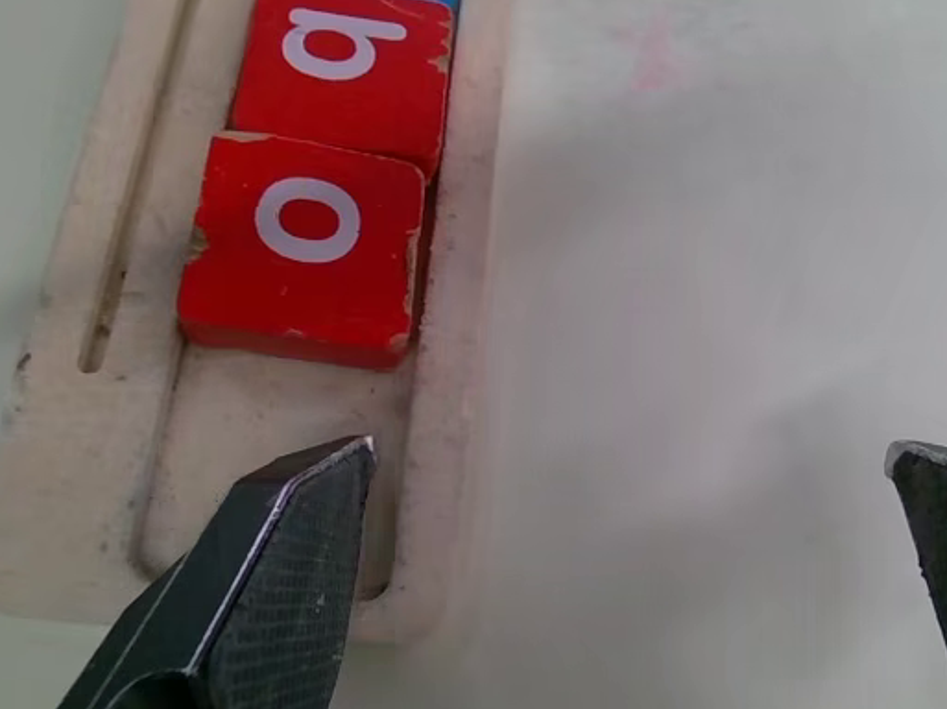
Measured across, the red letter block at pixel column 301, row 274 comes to 3.1 centimeters.
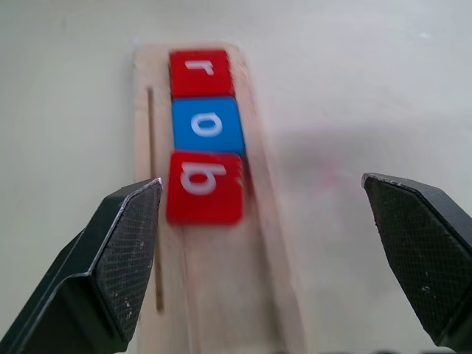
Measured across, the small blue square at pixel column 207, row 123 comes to 3.2 centimeters.
